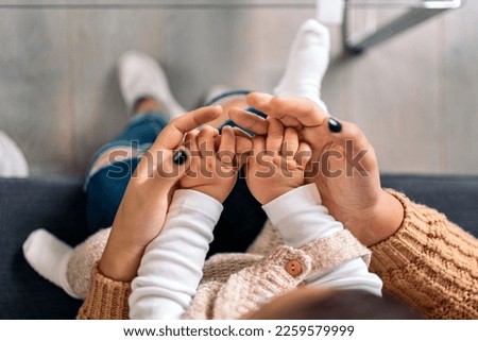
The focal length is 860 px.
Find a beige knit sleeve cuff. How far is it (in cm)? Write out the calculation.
Location: (408, 235)
Edge pixels: (380, 270), (429, 208)
Span in the image = √((429 − 380)² + (270 − 208)²) = 79 px
Physical span ≈ 8.1 cm
Depth = focal length × physical span ÷ span in the image = 860 × 8.1 ÷ 79 = 88.2 cm
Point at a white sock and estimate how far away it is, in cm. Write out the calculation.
Location: (306, 63)
Edge pixels: (297, 96), (318, 21)
Span in the image = √((318 − 297)² + (96 − 21)²) = 78 px
Physical span ≈ 9.9 cm
Depth = focal length × physical span ÷ span in the image = 860 × 9.9 ÷ 78 = 109.2 cm
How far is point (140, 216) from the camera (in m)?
0.806
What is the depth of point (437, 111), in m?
1.307
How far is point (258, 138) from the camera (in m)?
0.845
